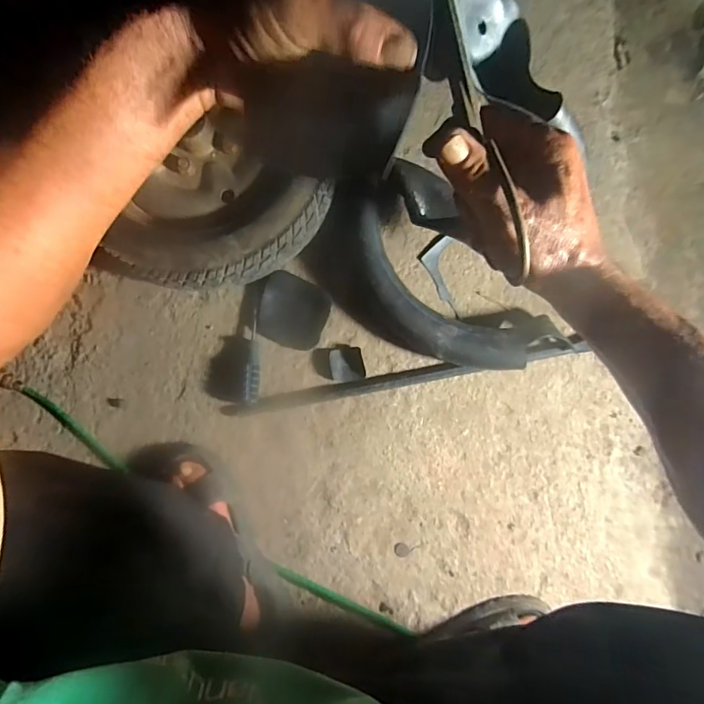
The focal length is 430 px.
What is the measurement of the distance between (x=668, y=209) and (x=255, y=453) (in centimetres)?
72.2

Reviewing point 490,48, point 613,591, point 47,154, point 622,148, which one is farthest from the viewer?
point 622,148

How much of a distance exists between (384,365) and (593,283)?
402 mm

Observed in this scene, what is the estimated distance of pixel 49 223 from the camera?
23.7 cm

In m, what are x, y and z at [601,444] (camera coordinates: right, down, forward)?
(0.357, 0.133, 0.622)

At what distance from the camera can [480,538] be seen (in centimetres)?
62.0

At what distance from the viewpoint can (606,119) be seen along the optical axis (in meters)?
0.699

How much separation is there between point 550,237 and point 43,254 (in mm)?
289

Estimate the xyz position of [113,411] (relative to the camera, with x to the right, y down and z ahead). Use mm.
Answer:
(-371, 94, 669)

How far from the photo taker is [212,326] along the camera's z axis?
2.243 feet

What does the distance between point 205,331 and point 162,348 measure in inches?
2.77

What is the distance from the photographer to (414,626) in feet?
2.010

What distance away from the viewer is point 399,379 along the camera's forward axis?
0.652m

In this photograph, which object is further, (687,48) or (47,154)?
(687,48)

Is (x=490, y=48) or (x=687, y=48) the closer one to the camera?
(x=490, y=48)

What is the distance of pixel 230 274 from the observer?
0.620m

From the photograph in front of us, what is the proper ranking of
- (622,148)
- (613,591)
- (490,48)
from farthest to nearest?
1. (622,148)
2. (613,591)
3. (490,48)

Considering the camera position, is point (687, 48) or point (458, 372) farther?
point (687, 48)

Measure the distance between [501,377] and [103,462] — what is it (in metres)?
0.624

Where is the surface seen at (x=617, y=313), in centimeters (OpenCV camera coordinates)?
(16.1, -2.3, 26.6)

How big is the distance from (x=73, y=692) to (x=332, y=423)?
1.579 feet

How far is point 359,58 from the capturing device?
22.0cm

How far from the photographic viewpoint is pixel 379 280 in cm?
60.3
